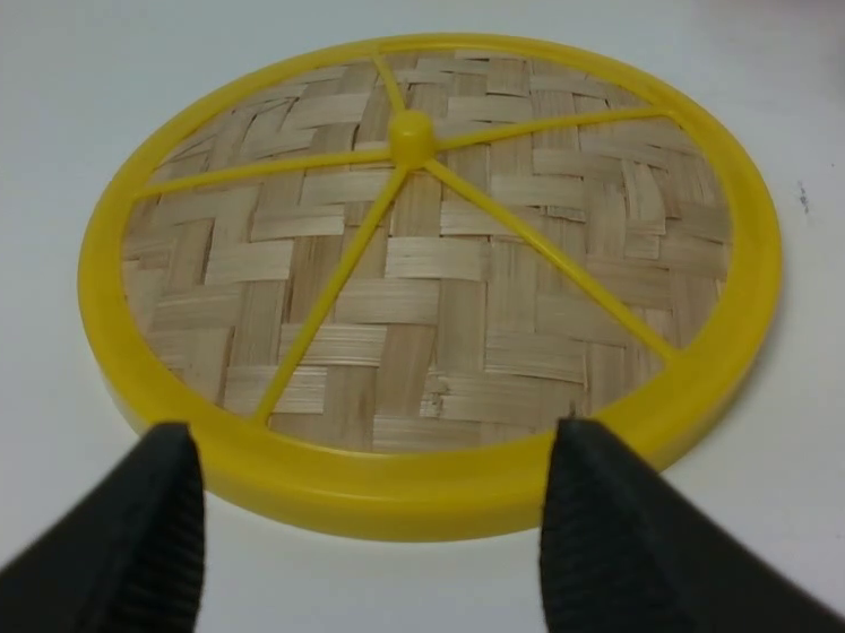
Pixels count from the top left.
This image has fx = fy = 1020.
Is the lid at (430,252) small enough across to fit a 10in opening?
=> yes
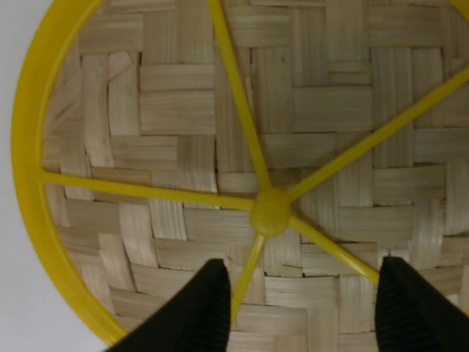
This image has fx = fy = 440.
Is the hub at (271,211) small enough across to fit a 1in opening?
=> yes
